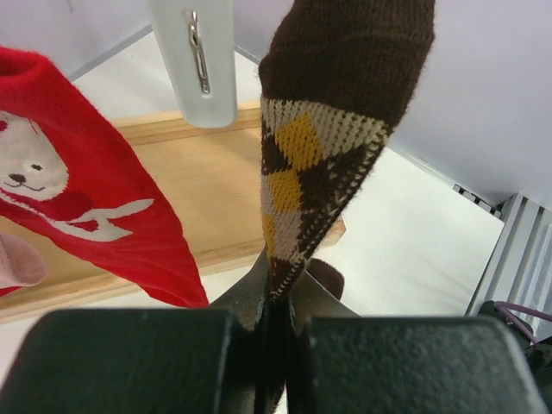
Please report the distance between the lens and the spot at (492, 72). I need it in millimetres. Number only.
457
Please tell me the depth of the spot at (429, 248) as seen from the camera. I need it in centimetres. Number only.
50.1
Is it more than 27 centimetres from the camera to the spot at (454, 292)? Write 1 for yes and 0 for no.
1
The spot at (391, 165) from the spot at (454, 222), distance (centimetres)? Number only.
13.3
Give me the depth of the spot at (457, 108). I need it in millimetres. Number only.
520
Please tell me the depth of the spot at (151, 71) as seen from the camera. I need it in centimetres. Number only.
58.5
